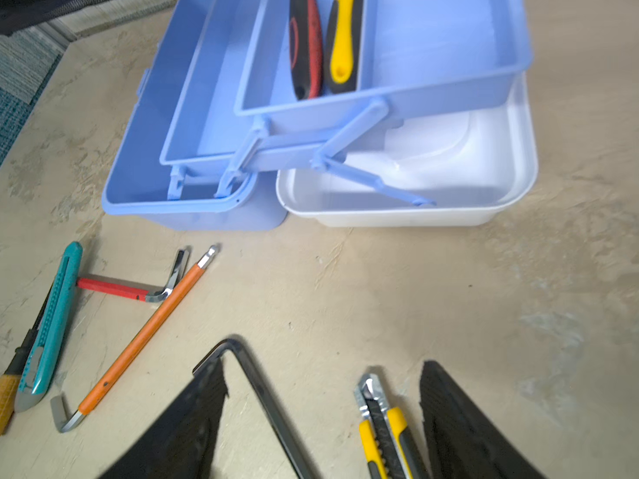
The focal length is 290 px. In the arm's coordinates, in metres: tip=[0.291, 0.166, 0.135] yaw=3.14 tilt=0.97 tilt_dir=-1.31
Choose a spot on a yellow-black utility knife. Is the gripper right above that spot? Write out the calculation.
Yellow-black utility knife: pixel (383, 427)
Spot straight below the gripper: (383, 374)
Offset right in the image ≈ -0.002 m
Offset up in the image ≈ -0.027 m
Image right, in the arm's axes = (cos(yaw), sin(yaw)) = (cos(3.14), sin(3.14)) = (-1.000, 0.002)
Image up, in the arm's axes = (-sin(yaw), cos(yaw)) = (-0.002, -1.000)
Move = offset right × image right + offset up × image up = -0.002 × (-1.000, 0.002) + (-0.027) × (-0.002, -1.000) = (0.002, 0.027) m
New position = tip + move = (0.291, 0.166) + (0.002, 0.027) = (0.293, 0.193) m
Distance to move = √(0.002² + 0.027²) = 0.027 m
Lined up (within 0.02 m)? 0.027 ≥ 0.02, so no
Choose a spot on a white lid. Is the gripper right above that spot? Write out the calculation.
White lid: pixel (429, 174)
Spot straight below the gripper: (383, 374)
Offset right in the image ≈ 0.050 m
Offset up in the image ≈ 0.131 m
Image right, in the arm's axes = (cos(yaw), sin(yaw)) = (cos(3.14), sin(3.14)) = (-1.000, 0.002)
Image up, in the arm's axes = (-sin(yaw), cos(yaw)) = (-0.002, -1.000)
Move = offset right × image right + offset up × image up = 0.050 × (-1.000, 0.002) + 0.131 × (-0.002, -1.000) = (-0.050, -0.131) m
New position = tip + move = (0.291, 0.166) + (-0.050, -0.131) = (0.241, 0.035) m
Distance to move = √((-0.050)² + (-0.131)²) = 0.140 m
Lined up (within 0.02 m)? 0.140 ≥ 0.02, so no
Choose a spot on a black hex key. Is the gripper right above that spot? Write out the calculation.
Black hex key: pixel (266, 391)
Spot straight below the gripper: (383, 374)
Offset right in the image ≈ -0.088 m
Offset up in the image ≈ -0.010 m
Image right, in the arm's axes = (cos(yaw), sin(yaw)) = (cos(3.14), sin(3.14)) = (-1.000, 0.002)
Image up, in the arm's axes = (-sin(yaw), cos(yaw)) = (-0.002, -1.000)
Move = offset right × image right + offset up × image up = -0.088 × (-1.000, 0.002) + (-0.010) × (-0.002, -1.000) = (0.088, 0.010) m
New position = tip + move = (0.291, 0.166) + (0.088, 0.010) = (0.379, 0.176) m
Distance to move = √(0.088² + 0.010²) = 0.089 m
Lined up (within 0.02 m)? 0.089 ≥ 0.02, so no
